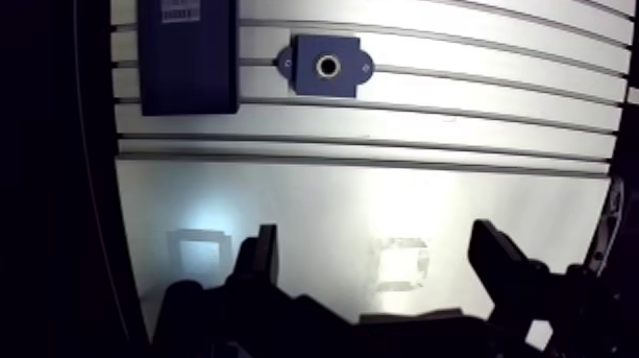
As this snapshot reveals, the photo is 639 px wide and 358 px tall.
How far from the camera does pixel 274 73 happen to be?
1.612ft

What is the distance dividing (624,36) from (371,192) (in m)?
0.506

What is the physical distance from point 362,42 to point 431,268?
0.357 m

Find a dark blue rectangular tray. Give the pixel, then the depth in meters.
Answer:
[188, 60], 0.469 meters

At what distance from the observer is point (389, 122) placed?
524 millimetres

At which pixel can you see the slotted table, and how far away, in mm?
[461, 121], 528 mm

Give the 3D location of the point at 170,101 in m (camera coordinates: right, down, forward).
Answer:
(-0.191, -0.100, 0.484)

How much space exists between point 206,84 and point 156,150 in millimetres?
120

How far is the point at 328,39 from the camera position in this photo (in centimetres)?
45.4

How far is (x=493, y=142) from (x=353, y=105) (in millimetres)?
214

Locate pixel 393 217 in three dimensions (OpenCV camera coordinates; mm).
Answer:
(106, 55, 565)

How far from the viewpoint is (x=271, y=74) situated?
0.492 metres

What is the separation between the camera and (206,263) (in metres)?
0.575

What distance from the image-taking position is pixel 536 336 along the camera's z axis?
27.11 inches

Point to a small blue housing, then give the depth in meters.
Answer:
[325,67], 0.475 meters

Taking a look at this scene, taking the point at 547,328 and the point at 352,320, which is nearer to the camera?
the point at 352,320

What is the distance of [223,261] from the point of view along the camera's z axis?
0.572m

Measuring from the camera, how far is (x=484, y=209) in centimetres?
56.4

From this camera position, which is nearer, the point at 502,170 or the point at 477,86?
the point at 477,86

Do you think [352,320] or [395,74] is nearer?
[395,74]
